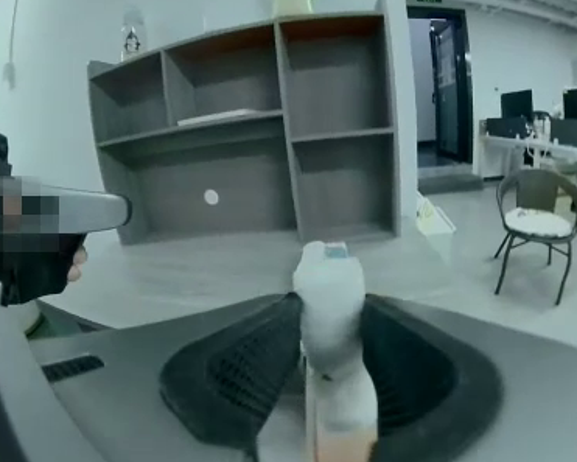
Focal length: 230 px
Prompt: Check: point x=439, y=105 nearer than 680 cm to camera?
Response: Yes.

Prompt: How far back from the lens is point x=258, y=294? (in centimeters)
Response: 45.2 cm.

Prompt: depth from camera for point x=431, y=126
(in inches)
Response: 115.5 in.

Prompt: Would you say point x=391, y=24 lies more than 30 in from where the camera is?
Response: No.

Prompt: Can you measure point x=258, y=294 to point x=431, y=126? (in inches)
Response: 147.5 in.

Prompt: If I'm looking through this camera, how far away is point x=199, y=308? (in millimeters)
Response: 441 mm.

